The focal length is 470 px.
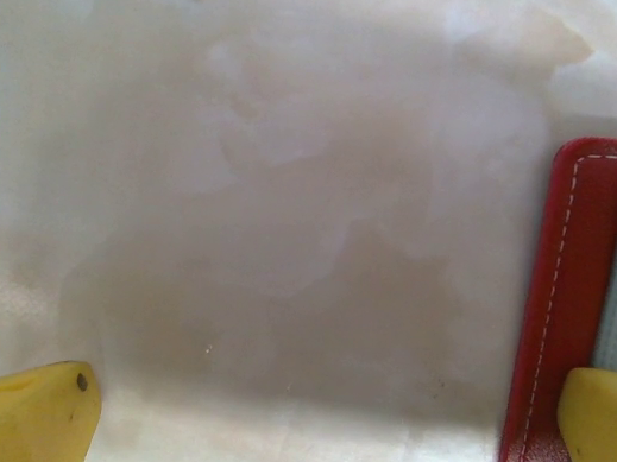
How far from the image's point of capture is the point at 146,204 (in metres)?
0.091

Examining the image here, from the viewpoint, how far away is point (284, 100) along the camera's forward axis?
0.085 m

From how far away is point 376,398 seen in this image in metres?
0.098

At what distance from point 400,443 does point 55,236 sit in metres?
0.083

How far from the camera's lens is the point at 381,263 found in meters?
0.091

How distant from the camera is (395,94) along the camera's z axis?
0.084m

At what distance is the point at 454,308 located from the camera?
9.3 centimetres

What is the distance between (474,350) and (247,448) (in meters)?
0.053

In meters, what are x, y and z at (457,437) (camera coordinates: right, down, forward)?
(0.032, 0.044, 0.099)

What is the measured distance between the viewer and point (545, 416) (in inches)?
3.74

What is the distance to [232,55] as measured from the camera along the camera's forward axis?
0.084m

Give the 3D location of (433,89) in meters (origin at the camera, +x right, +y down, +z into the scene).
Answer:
(0.023, -0.026, 0.084)

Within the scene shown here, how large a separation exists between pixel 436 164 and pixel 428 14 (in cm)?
2.7

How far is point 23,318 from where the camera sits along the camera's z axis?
98mm

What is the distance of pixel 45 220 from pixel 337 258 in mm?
57

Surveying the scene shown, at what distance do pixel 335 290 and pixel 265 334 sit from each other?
0.017 metres

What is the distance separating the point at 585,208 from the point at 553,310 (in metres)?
0.021

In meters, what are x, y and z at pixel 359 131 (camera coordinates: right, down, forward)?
(0.010, -0.019, 0.086)
